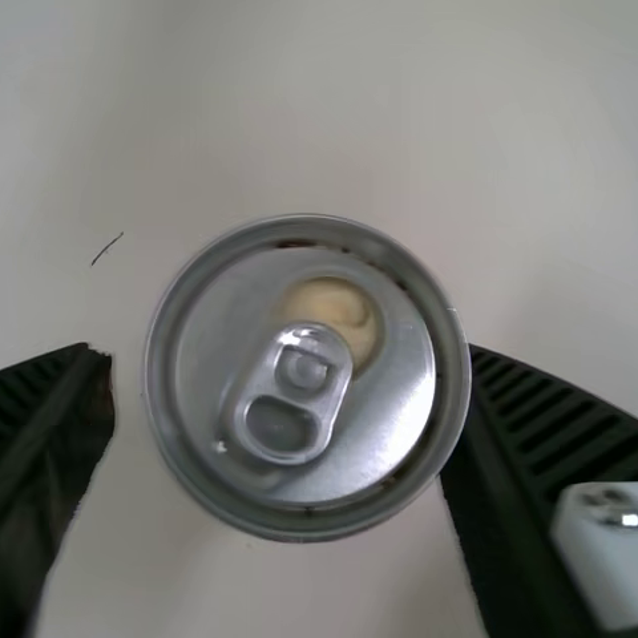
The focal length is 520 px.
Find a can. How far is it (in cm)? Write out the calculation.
Location: (309, 352)
Edge pixels: (197, 256), (412, 499)
Apparent size = √((412 − 197)² + (499 − 256)²) = 324 px
Real size ≈ 6.0 cm
Distance from the camera = focal length × real size / apparent size = 520 × 6.0 / 324 = 9.6 cm
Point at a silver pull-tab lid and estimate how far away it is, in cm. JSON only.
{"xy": [287, 399], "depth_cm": 9.2}
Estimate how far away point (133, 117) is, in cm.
27.4
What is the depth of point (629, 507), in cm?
6.7
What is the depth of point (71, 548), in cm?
21.1
